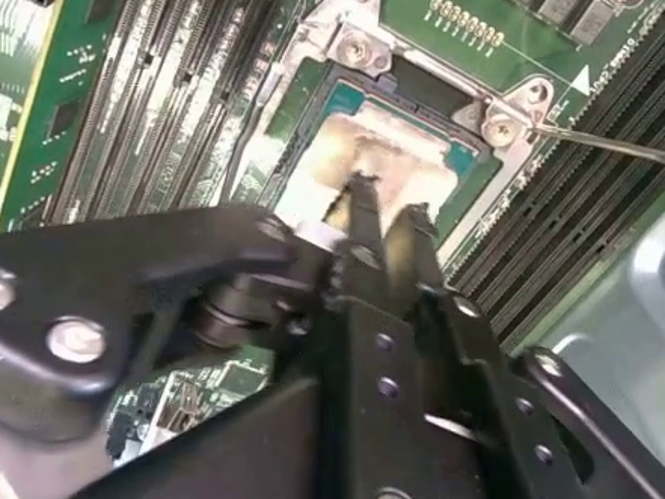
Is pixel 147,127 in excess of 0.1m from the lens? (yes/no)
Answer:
yes
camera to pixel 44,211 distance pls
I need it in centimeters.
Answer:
Roughly 16.5cm from the viewpoint.
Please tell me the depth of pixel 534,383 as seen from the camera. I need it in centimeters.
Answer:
Around 11.2cm.
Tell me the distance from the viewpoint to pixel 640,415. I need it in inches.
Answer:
That's 6.8in.
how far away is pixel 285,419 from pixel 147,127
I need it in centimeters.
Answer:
That's roughly 11.2cm.
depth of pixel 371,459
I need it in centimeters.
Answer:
I'd say 6.7cm.
